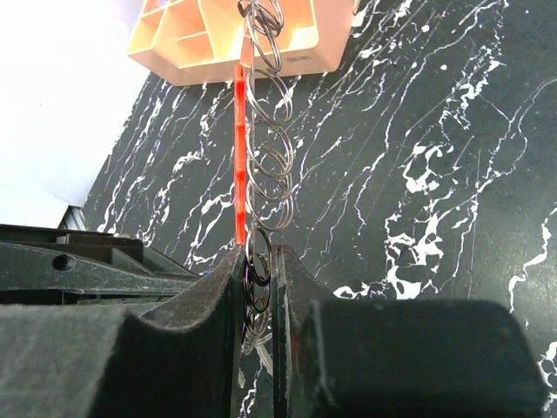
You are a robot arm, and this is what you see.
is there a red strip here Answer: yes
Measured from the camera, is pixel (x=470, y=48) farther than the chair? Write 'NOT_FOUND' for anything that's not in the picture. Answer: NOT_FOUND
